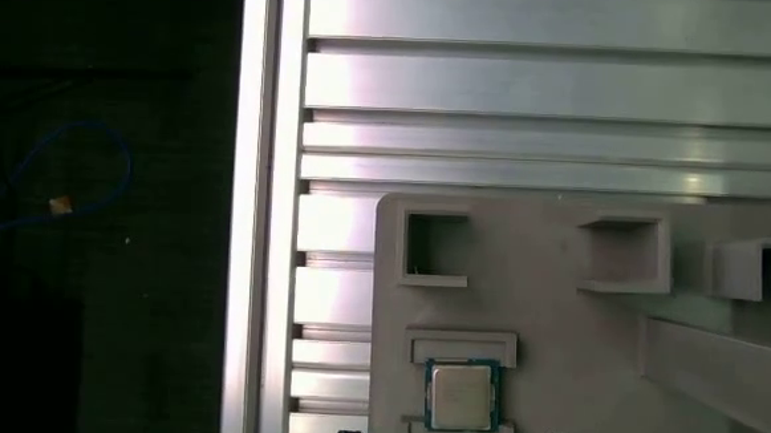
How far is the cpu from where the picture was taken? 26.4 cm
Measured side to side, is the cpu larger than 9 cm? nope
